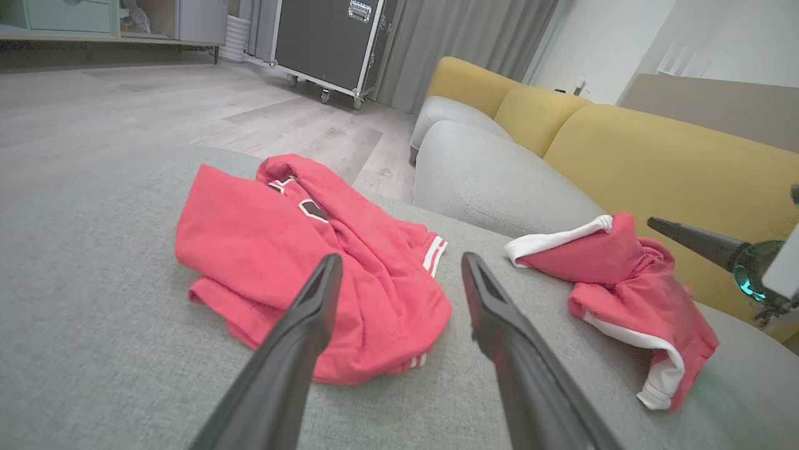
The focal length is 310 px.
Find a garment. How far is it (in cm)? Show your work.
Location: (262, 225)
Edges: (186, 201), (436, 337)
Span in pixels = sqrt((436 - 186)^2 + (337 - 201)^2) = 285 px
True span: about 18.9 cm
Depth = focal length * true span / span in pixels = 310 * 18.9 / 285 = 20.6 cm
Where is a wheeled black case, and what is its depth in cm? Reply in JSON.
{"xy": [331, 32], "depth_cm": 218.5}
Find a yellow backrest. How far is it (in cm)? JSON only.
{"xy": [656, 166], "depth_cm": 87.7}
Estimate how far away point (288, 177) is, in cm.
27.1
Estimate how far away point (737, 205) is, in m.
0.632
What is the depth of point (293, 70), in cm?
232.3
